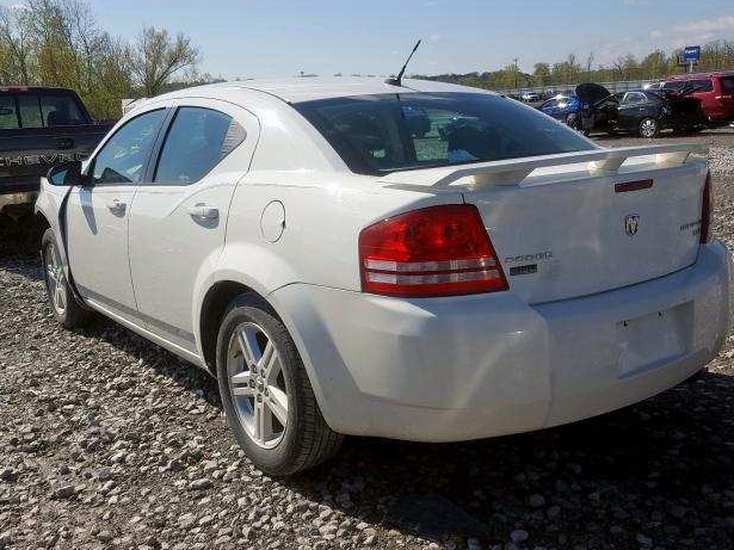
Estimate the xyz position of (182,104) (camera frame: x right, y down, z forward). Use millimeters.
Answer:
(-955, -881, 3870)

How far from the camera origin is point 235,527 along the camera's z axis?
9.26ft

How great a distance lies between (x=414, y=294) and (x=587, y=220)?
680 millimetres

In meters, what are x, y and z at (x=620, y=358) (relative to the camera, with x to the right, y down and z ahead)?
(0.88, 0.29, 2.62)

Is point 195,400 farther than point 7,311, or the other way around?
point 7,311

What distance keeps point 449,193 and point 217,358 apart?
1.43 metres

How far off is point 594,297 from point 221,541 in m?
1.60

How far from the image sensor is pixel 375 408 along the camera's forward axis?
2.60m

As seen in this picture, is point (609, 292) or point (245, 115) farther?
point (245, 115)

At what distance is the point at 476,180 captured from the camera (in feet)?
8.13

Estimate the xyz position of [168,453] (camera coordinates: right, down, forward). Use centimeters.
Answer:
(-91, 82, 345)

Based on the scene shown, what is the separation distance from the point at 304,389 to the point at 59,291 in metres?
3.41

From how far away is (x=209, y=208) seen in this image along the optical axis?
3.28m

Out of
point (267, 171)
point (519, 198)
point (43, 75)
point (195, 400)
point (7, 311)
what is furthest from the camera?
point (43, 75)

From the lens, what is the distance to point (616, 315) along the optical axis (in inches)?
102

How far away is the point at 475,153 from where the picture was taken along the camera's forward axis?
3.23 metres

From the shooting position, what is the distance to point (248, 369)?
127 inches

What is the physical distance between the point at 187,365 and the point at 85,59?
48087 millimetres

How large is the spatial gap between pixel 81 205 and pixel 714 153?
15.4 m

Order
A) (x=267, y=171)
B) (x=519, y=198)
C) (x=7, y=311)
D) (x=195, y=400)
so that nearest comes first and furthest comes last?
(x=519, y=198) < (x=267, y=171) < (x=195, y=400) < (x=7, y=311)

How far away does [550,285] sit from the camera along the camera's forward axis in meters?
2.53

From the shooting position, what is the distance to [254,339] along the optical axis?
3.13 meters

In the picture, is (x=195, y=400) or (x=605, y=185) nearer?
(x=605, y=185)
